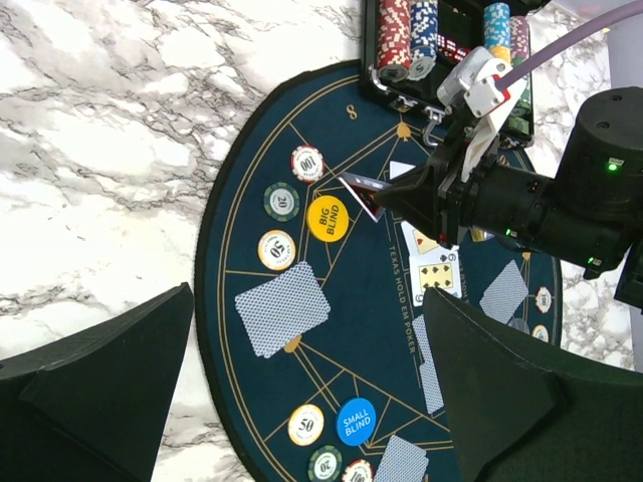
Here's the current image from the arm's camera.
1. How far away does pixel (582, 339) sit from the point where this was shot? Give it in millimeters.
About 679 millimeters.
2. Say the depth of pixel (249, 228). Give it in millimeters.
About 384 millimeters.
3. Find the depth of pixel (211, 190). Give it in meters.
About 0.370 meters.
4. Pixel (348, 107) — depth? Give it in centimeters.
About 45.4 centimeters.
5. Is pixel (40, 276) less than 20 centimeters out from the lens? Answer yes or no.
No.
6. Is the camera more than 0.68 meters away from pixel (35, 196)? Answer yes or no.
No.
